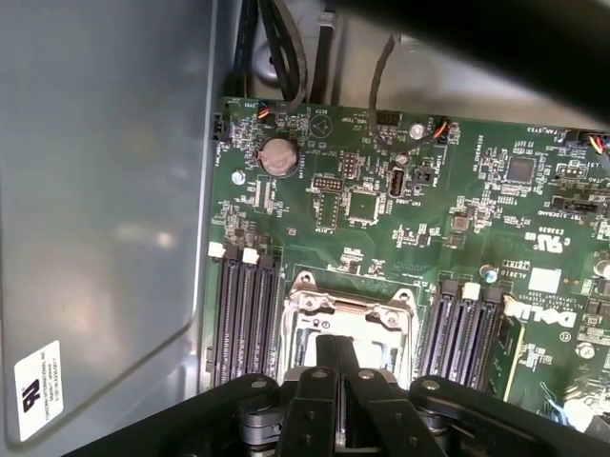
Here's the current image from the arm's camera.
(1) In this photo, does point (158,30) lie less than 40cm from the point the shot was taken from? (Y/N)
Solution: Y.
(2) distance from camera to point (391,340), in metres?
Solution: Somewhere near 0.204m.
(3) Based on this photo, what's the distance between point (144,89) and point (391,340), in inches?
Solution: Just about 6.7in.
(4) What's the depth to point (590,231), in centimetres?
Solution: Approximately 18.0cm.
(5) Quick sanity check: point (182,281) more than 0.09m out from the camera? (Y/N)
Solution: Y.
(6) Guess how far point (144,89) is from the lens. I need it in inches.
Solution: Approximately 6.0in.
